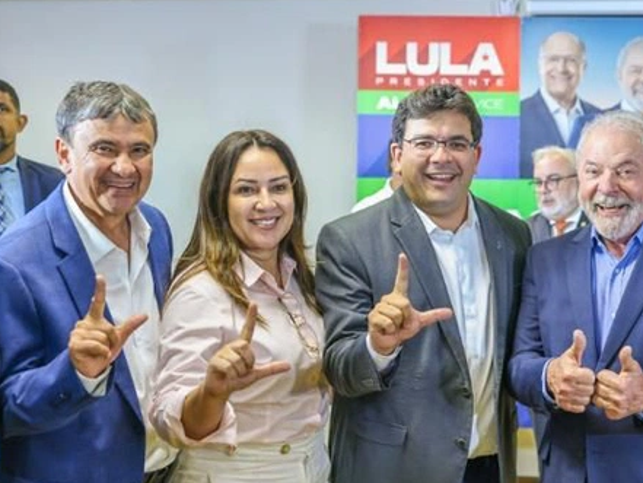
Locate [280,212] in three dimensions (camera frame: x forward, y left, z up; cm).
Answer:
(242, 10, 7)

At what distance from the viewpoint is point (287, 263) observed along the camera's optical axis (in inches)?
101

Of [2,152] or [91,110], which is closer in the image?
[91,110]

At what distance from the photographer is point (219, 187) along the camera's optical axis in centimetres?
245

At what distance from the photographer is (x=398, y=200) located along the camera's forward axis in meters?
2.55

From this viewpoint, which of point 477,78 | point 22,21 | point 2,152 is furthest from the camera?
point 22,21

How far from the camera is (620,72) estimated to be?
536cm

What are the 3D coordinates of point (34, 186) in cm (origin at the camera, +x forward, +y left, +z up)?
(454, 124, 24)

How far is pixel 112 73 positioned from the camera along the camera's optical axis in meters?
6.42

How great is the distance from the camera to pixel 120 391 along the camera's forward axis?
2.18m

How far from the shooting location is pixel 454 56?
553 centimetres

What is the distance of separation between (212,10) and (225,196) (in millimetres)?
4019

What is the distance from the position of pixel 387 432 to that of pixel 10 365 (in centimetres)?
87

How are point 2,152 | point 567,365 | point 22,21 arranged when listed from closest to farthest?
point 567,365 → point 2,152 → point 22,21

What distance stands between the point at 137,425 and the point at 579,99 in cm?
387

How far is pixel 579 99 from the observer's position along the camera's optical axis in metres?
5.39

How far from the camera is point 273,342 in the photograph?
2380 mm

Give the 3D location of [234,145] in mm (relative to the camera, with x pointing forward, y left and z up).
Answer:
(2449, 208, 234)

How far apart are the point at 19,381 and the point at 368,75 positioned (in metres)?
3.88

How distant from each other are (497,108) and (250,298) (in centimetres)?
340

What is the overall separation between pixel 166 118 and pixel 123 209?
13.4 ft

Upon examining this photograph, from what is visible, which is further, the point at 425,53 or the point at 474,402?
the point at 425,53

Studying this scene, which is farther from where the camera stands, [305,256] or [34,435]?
[305,256]
